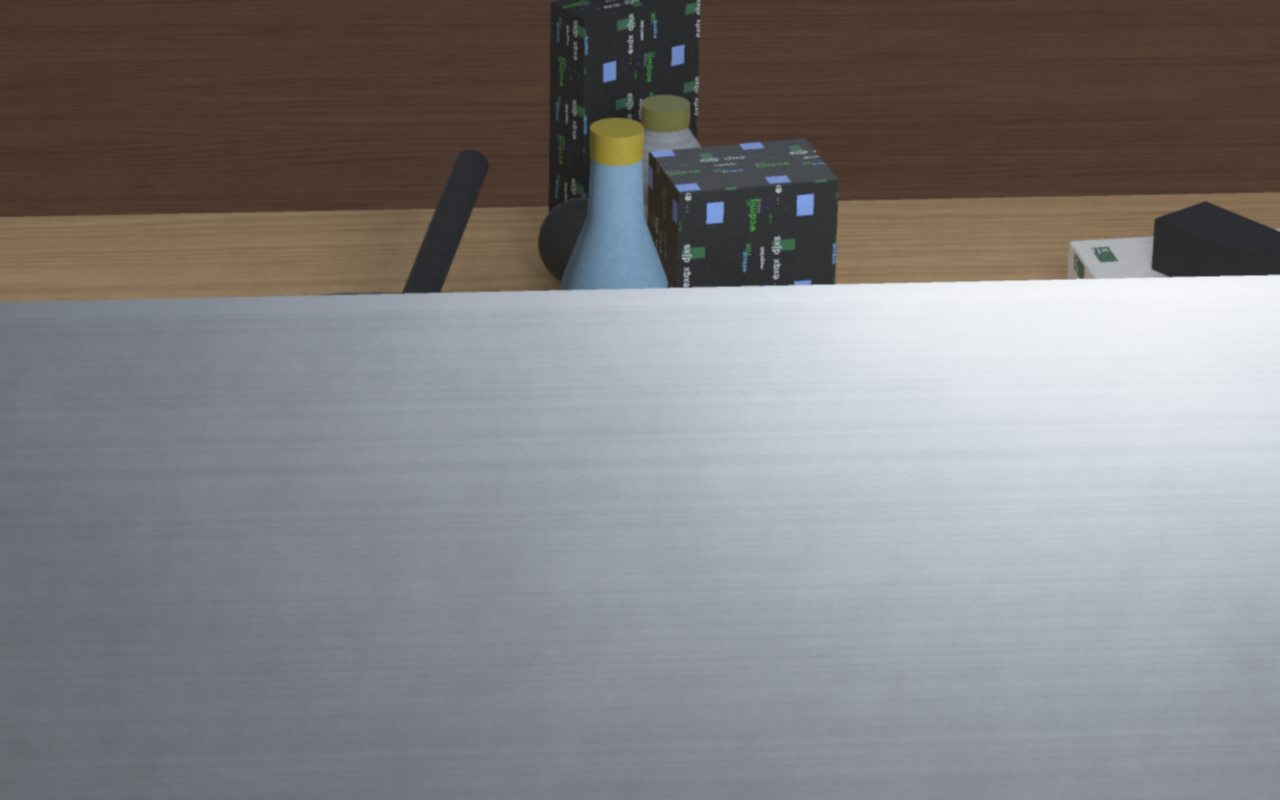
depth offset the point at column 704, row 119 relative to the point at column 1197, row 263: 2.27 m
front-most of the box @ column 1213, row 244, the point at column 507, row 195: The box @ column 1213, row 244
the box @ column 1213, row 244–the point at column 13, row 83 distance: 2.57 m
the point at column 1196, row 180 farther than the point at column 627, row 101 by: 2.00 m
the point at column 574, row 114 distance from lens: 3.24 m
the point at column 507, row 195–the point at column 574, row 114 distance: 1.95 m
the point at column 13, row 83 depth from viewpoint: 5.45 m
